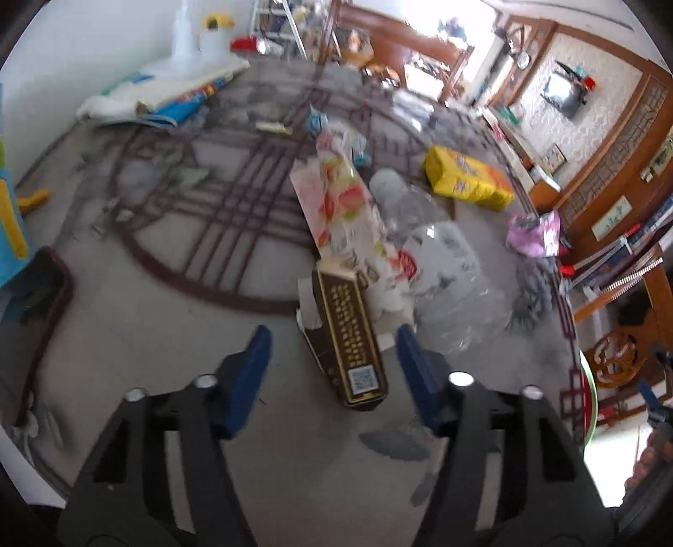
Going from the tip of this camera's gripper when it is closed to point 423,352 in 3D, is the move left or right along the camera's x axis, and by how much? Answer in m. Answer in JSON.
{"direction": "right", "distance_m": 0.034}

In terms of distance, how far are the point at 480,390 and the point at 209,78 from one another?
19.05 inches

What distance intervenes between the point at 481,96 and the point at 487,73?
52.6cm

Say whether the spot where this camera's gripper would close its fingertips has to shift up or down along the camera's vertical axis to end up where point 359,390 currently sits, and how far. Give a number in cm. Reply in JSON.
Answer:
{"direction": "down", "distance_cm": 2.3}

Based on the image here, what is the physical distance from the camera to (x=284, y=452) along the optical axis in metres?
0.123

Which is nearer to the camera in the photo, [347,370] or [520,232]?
[347,370]

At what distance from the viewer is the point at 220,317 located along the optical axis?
15.9cm

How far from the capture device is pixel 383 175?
0.757 feet

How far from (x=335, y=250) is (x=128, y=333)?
0.518ft

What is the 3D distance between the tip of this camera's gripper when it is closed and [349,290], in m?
0.023

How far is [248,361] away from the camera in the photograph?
84mm

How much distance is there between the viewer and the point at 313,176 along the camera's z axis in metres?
0.213

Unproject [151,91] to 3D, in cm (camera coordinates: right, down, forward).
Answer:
(-28.6, -27.0, 25.8)

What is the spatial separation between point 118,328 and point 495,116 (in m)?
3.978

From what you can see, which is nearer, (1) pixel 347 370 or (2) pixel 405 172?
(1) pixel 347 370

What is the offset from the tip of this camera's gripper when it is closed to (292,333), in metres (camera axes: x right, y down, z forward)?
(-0.028, 0.011, 0.036)

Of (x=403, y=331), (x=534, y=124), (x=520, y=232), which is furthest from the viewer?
(x=534, y=124)

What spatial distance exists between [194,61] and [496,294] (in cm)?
57.3

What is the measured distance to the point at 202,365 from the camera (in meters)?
0.139

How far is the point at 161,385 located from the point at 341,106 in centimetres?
43.9

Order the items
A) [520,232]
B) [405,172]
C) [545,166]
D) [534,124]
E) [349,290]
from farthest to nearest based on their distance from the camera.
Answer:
[534,124] → [545,166] → [405,172] → [520,232] → [349,290]

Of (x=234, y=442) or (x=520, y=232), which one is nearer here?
(x=234, y=442)

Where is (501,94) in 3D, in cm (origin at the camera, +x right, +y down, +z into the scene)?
(266.5, -270.2, 282.0)

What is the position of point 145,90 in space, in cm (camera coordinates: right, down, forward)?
(-30.4, -28.0, 25.9)

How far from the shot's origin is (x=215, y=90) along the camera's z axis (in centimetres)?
32.0

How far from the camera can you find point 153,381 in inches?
4.83

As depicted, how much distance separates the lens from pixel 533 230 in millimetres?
231
